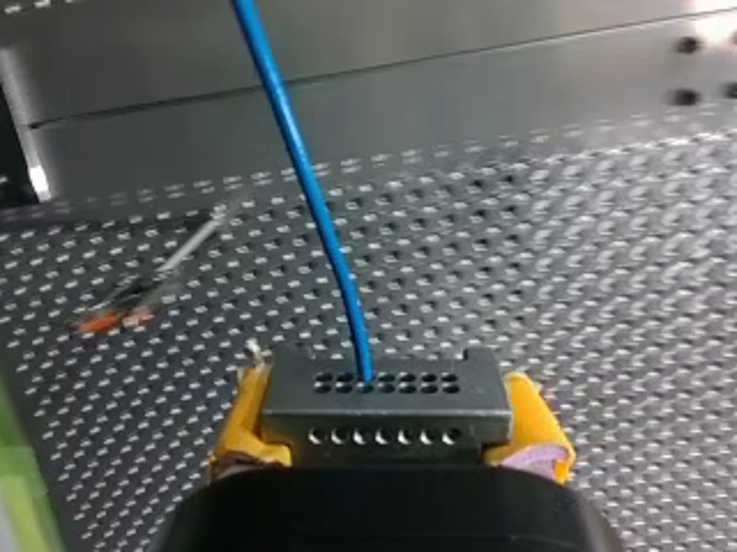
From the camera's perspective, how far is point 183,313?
1.644ft

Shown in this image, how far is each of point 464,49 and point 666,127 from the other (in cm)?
13.3

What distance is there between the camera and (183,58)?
437 millimetres

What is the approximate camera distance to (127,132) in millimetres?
457

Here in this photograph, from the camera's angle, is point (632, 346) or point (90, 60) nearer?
point (90, 60)

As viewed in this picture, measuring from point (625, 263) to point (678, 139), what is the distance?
0.276 ft

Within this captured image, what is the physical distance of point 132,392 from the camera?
529 millimetres

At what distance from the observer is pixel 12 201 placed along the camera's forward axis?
47.5 cm

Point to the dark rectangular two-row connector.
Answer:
(392, 389)

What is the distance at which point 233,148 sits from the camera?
454mm

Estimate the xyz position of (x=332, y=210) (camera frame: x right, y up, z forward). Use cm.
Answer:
(-2.4, 4.4, 46.4)

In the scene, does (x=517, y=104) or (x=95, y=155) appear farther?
(x=95, y=155)

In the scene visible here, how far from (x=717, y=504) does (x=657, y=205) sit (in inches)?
9.66

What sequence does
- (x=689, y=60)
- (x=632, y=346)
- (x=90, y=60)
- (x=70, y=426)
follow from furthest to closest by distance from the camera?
(x=70, y=426)
(x=632, y=346)
(x=90, y=60)
(x=689, y=60)

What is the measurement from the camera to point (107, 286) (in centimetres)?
49.8

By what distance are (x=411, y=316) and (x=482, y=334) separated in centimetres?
5.2

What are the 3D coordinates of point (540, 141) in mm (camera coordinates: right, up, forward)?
(107, 84, 435)

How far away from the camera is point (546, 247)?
459mm
